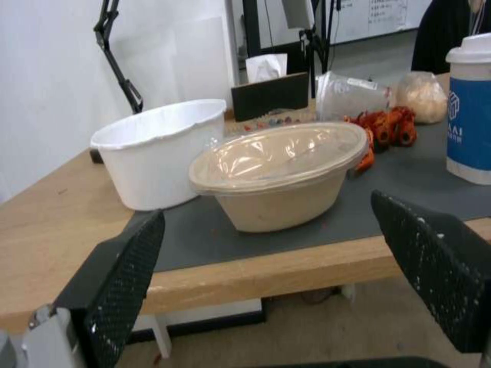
The beige bowl appears at a camera distance of 9 inches.
From the image, the width of the beige bowl is estimated at 6 inches.
